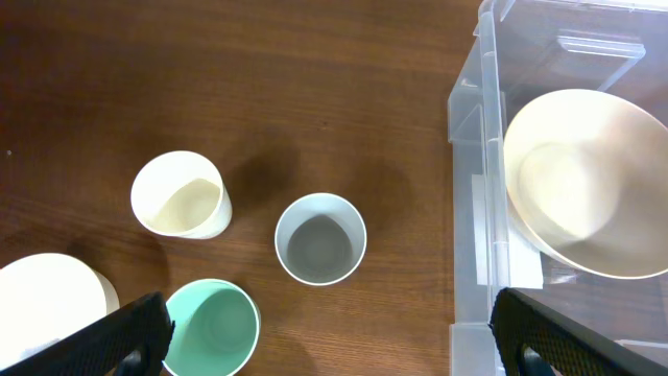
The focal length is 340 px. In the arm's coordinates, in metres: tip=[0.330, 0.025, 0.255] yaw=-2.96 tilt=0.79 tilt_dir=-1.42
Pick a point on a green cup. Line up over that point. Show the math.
Green cup: at (214, 312)
Where the gripper would land: (324, 306)
Error right in the image ≈ -0.108 m
Error up in the image ≈ -0.008 m
Image right, in the arm's axes = (cos(yaw), sin(yaw)) = (cos(-2.96), sin(-2.96)) = (-0.984, -0.181)
Image up, in the arm's axes = (-sin(yaw), cos(yaw)) = (0.181, -0.984)
Move = error right * image right + error up * image up = -0.108 * (-0.984, -0.181) + (-0.008) * (0.181, -0.984) = (0.105, 0.027) m
New position = tip + move = (0.330, 0.025) + (0.105, 0.027) = (0.435, 0.052) m
Distance to move = sqrt(0.105^2 + 0.027^2) = 0.108 m
Lined up to begin with (within 0.02 m)? 0.108 >= 0.02, so no
